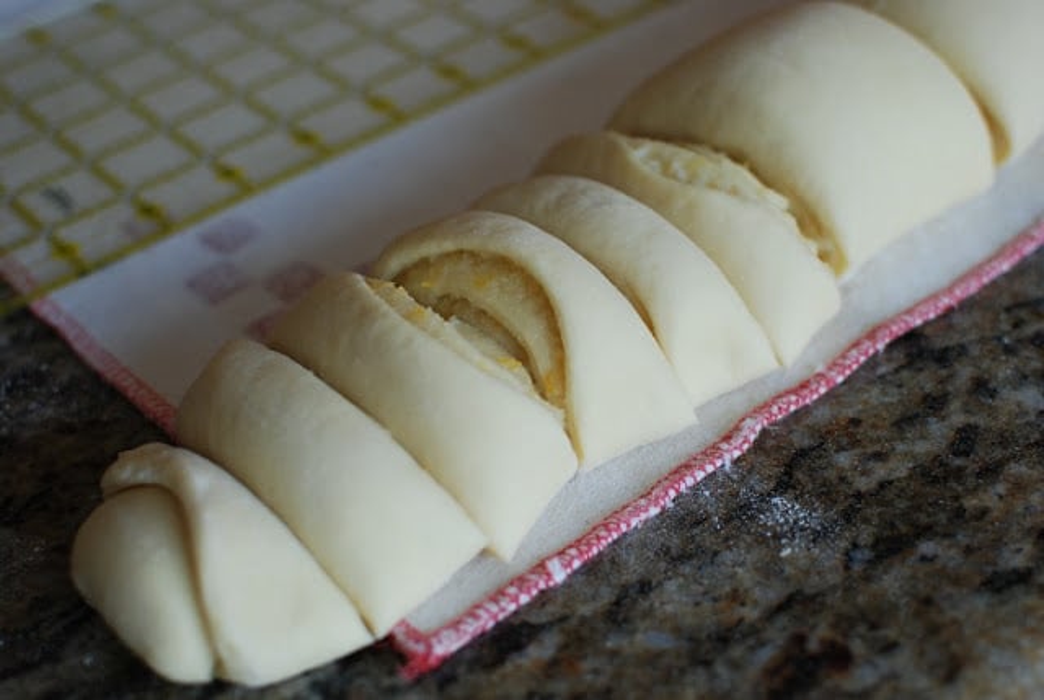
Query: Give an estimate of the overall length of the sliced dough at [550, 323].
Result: around 7.8 centimetres
